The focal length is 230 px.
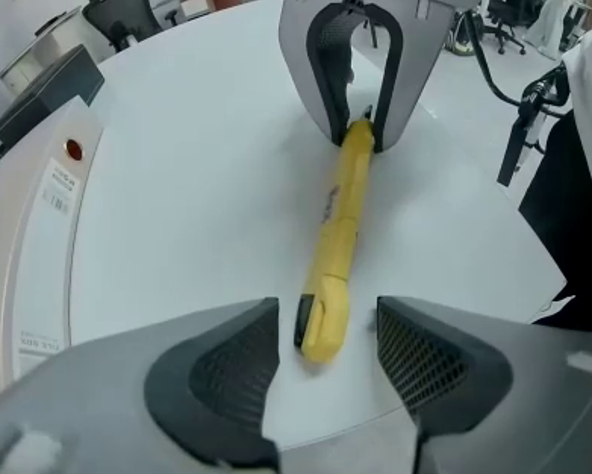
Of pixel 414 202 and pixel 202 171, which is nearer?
pixel 414 202

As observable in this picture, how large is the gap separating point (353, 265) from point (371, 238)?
0.77 inches

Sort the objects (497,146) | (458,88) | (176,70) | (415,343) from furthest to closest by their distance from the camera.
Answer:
(458,88)
(497,146)
(176,70)
(415,343)

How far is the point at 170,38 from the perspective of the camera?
0.374 m

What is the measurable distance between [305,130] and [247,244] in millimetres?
104

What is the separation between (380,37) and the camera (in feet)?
5.165

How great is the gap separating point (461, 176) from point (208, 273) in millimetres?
181

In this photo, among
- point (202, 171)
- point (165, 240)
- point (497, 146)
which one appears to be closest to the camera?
point (165, 240)

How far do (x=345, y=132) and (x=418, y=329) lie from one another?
0.416 feet

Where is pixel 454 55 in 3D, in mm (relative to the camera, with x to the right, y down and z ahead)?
(1433, -1592, 1334)

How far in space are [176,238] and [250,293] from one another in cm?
6.8

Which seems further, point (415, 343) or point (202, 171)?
point (202, 171)

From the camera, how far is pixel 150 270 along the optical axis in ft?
0.484

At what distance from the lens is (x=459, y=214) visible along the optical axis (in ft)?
0.403

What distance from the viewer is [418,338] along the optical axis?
0.082 metres

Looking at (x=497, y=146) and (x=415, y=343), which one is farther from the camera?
(x=497, y=146)

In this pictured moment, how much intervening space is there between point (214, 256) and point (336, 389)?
0.101 m

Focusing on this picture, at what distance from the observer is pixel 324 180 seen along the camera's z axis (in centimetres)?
15.2

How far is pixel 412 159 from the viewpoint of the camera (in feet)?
0.475

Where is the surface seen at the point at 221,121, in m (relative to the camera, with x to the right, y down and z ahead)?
(-0.075, -0.108, 0.198)

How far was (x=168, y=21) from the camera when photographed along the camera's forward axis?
4.235 ft

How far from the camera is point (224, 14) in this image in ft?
1.298

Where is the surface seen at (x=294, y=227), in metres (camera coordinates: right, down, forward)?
(-0.001, -0.006, 0.142)
